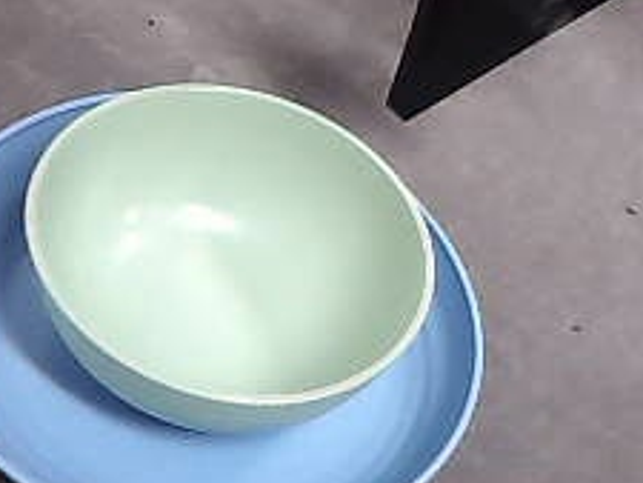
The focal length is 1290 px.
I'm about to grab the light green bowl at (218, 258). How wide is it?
138 mm

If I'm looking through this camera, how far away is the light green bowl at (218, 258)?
485 mm

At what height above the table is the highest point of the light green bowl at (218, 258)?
55 mm

